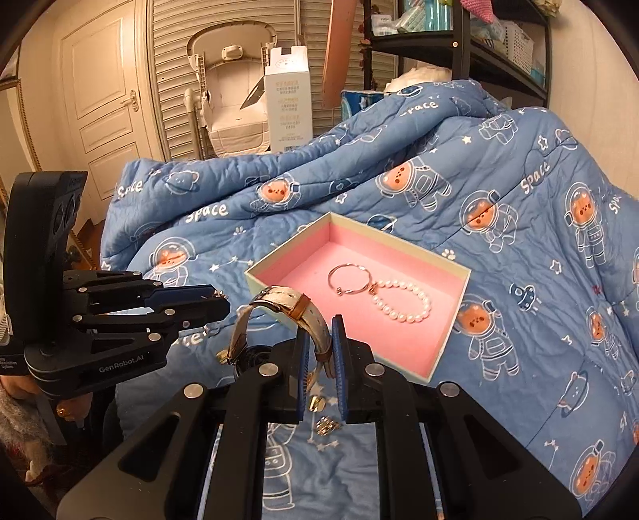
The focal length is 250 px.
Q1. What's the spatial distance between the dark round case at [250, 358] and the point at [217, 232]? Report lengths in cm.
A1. Looks like 26.9 centimetres.

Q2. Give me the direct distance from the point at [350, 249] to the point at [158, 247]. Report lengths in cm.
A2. Close to 28.5 centimetres.

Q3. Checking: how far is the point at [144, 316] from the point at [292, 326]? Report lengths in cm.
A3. I get 15.4 centimetres.

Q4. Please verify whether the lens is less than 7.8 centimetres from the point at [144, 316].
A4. No

